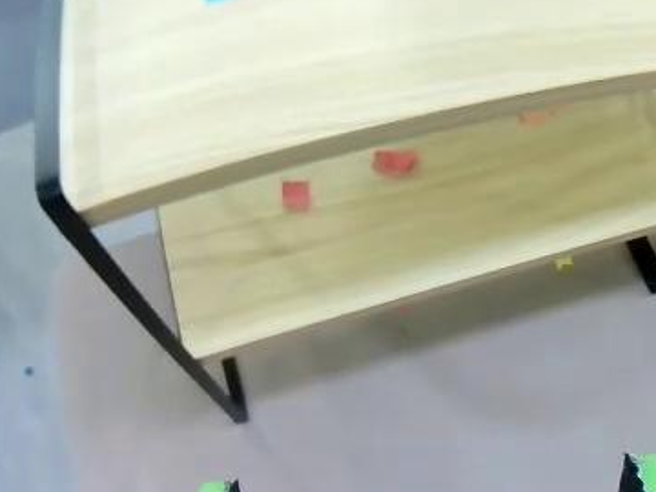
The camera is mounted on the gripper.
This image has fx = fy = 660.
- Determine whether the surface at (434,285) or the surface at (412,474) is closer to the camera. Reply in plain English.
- The surface at (434,285) is the nearer one.
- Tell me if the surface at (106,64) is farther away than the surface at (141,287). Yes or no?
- No
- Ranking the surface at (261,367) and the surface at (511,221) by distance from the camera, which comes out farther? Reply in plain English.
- The surface at (261,367), it's more distant.
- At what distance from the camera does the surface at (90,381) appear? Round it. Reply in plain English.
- Maybe 58 cm.
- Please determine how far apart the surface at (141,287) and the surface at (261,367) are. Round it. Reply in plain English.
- 14 cm or so.
